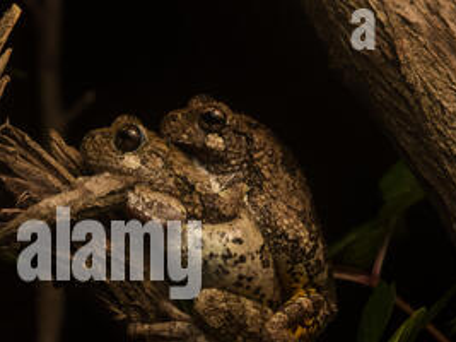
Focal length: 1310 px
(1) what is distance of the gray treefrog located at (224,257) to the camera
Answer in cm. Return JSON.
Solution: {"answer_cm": 21.6}
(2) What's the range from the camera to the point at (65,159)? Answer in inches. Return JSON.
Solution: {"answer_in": 8.5}
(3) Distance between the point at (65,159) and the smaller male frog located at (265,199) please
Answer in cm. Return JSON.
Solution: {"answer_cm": 3.5}
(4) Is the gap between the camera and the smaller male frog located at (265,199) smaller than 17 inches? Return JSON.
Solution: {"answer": true}
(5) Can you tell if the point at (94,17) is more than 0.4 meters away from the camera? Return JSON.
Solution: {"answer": false}
